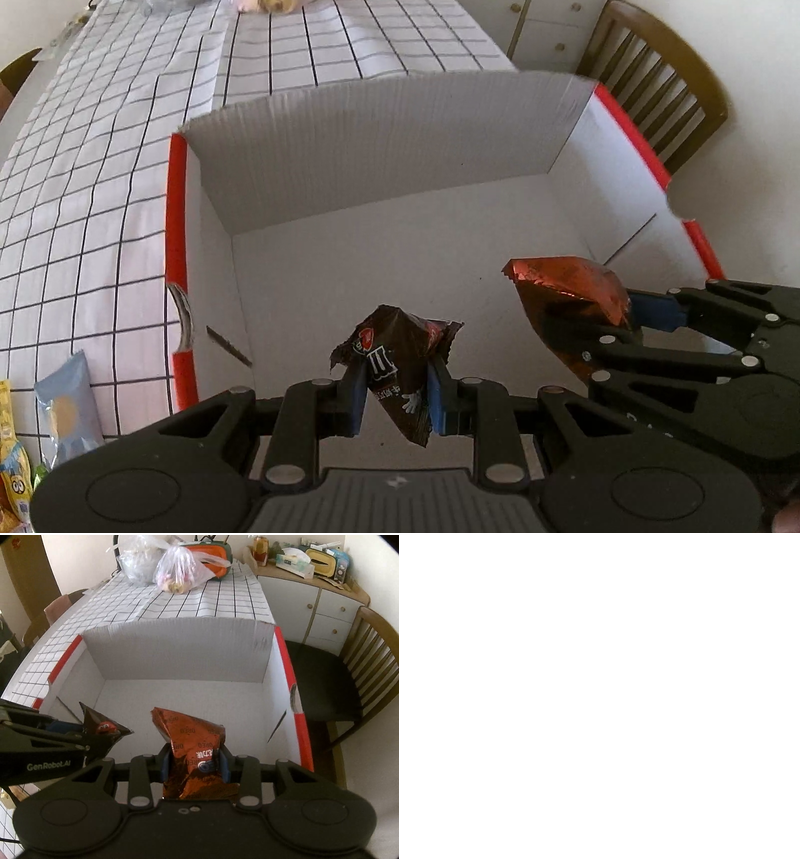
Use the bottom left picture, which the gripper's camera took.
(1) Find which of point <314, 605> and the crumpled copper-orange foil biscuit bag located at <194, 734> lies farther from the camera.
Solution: point <314, 605>
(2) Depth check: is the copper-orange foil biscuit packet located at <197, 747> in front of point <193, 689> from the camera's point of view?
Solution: Yep
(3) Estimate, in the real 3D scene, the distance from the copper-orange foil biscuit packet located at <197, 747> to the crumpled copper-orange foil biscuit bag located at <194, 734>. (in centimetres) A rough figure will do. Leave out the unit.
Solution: 1
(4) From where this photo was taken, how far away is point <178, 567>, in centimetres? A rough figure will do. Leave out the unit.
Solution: 43
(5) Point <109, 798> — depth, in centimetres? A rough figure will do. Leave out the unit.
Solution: 5
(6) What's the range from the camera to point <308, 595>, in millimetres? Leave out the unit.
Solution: 572
